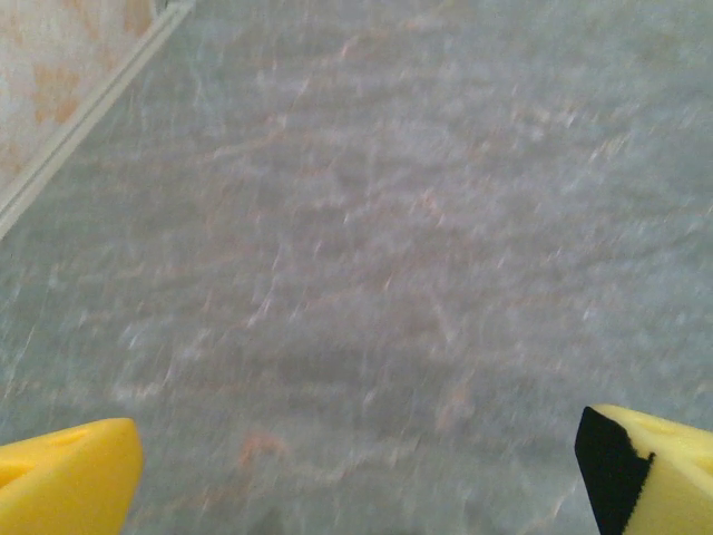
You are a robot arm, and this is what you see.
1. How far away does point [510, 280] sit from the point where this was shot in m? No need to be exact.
0.20 metres.
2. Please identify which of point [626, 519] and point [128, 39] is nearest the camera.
Point [626, 519].
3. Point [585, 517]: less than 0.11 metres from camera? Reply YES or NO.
NO.
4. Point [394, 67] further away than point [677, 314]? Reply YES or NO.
YES.
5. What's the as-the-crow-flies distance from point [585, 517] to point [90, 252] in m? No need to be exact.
0.24 metres.
